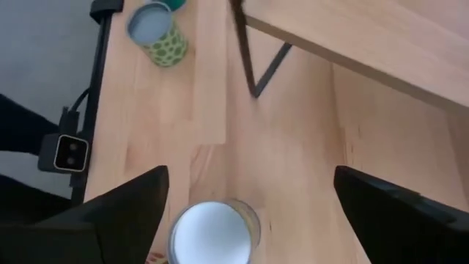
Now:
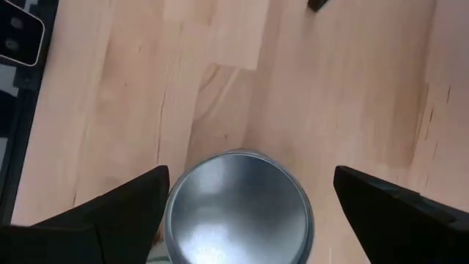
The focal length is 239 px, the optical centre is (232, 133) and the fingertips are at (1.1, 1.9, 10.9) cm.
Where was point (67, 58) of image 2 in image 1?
[102, 160]
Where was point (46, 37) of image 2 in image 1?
[89, 150]
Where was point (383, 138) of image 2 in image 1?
[323, 171]
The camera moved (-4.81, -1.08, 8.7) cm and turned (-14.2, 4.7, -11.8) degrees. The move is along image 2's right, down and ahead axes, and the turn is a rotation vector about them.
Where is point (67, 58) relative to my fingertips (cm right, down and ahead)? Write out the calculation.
In image 1: (102, 160)
Lens distortion: small, but the point shifts too little to triangulate reliably
Estimated depth ≈ 22.1 cm
Right of the camera ≈ -15.5 cm
Down from the camera ≈ -7.1 cm
From the fingertips = (right, down, depth) - fingertips = (-15.5, -7.1, 22.1) - (1.1, 1.9, 10.9) = (-16.6, -9.0, 11.2) cm
Between the fingers? no
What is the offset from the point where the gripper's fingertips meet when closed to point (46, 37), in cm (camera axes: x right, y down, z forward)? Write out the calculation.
In image 1: (89, 150)
Lens distortion: small, but the point shifts too little to triangulate reliably
Estimated depth ≈ 21.6 cm
Right of the camera ≈ -17.1 cm
Down from the camera ≈ -8.9 cm
From the fingertips = (right, down, depth) - fingertips = (-17.1, -8.9, 21.6) - (1.1, 1.9, 10.9) = (-18.2, -10.8, 10.7) cm
Between the fingers? no
